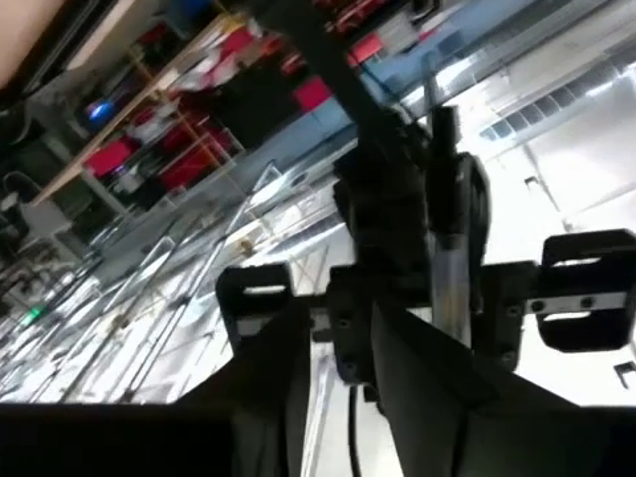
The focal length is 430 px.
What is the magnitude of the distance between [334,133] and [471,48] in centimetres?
171.8

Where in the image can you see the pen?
[448, 227]

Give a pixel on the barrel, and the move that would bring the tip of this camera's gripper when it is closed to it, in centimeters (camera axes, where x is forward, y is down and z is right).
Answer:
(453,298), offset (5.3, 0.4, 4.6)

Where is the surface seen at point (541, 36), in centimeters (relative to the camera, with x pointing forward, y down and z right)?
(425.6, -197.7, 217.9)

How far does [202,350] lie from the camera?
13.771ft

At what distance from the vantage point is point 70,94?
3.817m

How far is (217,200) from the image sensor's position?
18.676ft

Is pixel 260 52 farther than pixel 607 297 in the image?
Yes

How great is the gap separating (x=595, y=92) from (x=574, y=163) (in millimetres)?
679

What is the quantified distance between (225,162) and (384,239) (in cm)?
503.4

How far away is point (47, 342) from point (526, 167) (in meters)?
5.207

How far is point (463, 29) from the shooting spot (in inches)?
176.87

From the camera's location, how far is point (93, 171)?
8.338 ft

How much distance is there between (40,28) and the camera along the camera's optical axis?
1.544 ft

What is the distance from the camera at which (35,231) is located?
116.14 inches

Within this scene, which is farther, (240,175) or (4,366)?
(240,175)

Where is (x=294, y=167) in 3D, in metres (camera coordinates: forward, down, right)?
(5.439, -0.902, -0.303)

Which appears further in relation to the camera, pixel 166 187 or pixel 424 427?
pixel 166 187

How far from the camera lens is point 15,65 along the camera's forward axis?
0.504 metres
